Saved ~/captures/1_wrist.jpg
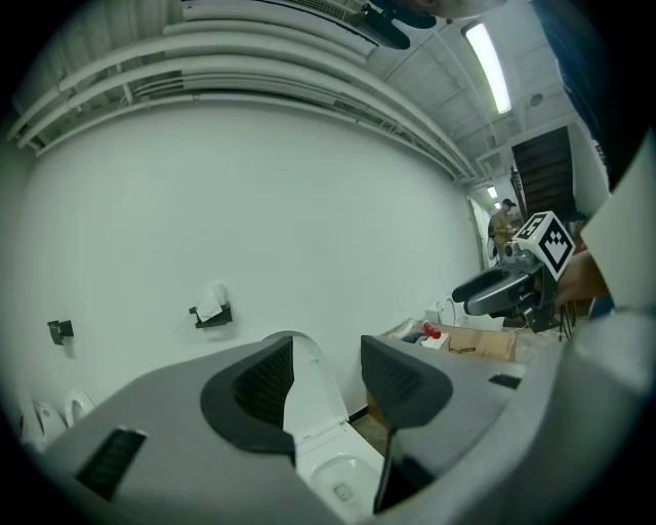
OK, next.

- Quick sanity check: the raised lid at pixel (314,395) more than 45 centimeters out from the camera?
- Yep.
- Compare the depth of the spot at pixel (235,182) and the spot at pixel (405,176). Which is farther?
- The spot at pixel (405,176).
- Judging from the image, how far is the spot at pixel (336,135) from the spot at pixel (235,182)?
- 96.8 centimeters.
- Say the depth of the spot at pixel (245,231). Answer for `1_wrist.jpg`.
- 75.4 centimeters.
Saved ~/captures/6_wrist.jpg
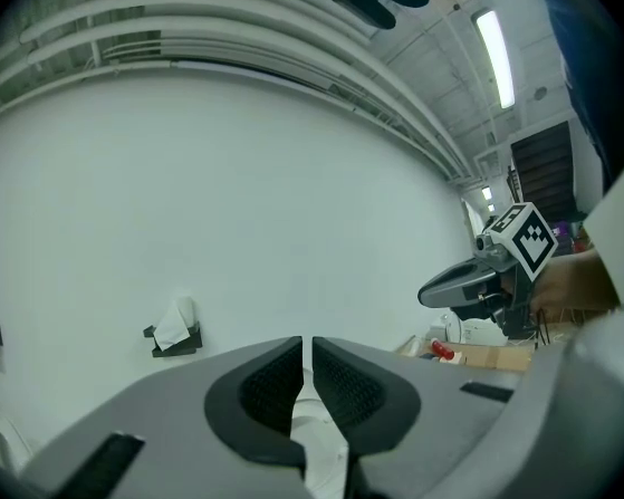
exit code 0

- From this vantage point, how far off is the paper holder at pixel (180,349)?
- 40.0 centimeters.
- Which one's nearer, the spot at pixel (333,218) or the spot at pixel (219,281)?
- The spot at pixel (219,281).
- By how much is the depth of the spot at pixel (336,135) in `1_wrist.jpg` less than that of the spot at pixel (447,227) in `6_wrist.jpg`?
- 82.6 centimeters.
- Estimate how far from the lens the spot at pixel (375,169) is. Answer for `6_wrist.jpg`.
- 125.8 centimeters.
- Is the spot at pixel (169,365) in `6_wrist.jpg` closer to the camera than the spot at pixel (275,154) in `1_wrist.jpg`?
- Yep.
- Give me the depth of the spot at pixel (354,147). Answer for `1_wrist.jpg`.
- 120.0 centimeters.
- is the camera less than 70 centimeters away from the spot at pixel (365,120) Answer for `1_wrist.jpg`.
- Nope.
